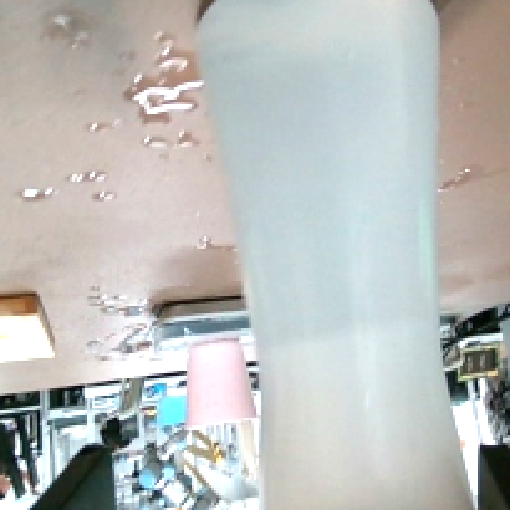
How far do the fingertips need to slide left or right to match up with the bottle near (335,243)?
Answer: right by 0.4 inches
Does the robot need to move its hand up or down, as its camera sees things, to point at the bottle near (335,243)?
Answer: up
